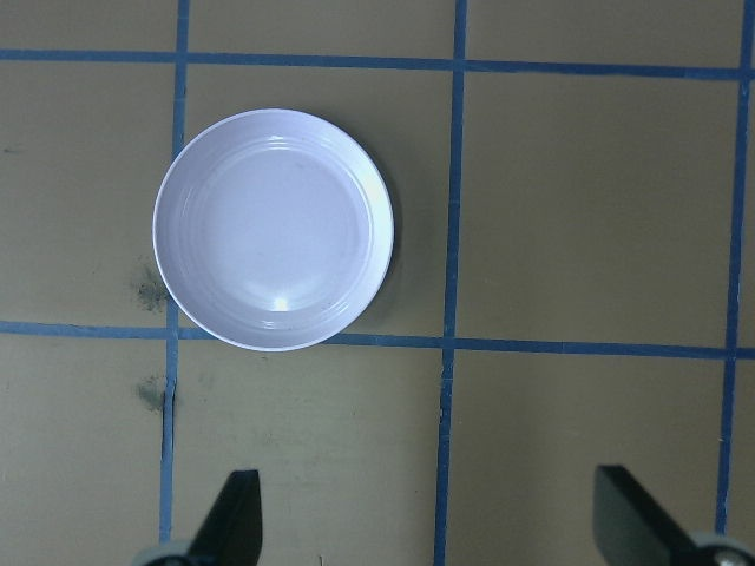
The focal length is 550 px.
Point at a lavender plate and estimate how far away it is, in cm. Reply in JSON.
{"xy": [273, 230], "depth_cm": 46.7}
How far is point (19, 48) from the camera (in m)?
0.47
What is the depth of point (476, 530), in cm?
46.8
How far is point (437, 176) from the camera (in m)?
0.47
